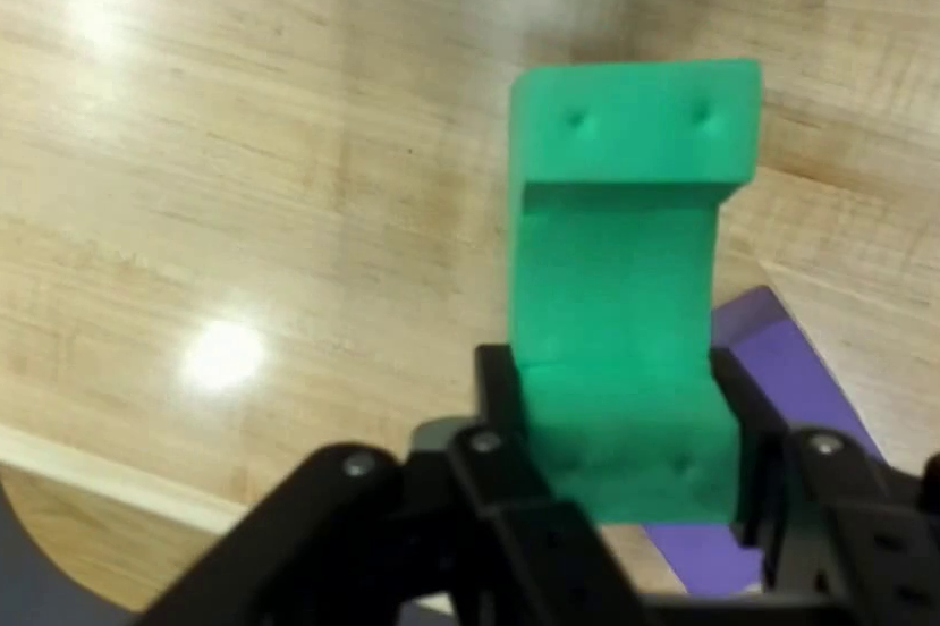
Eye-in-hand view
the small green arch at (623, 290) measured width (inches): 1.4
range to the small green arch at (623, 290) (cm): 15.2
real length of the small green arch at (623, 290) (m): 0.077
